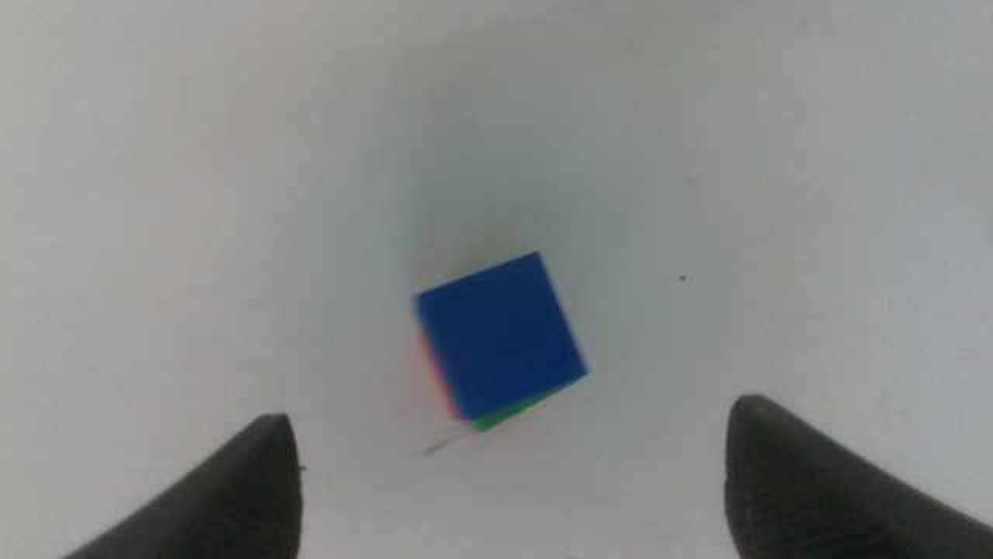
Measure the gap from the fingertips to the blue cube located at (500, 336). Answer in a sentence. I estimate 133mm.
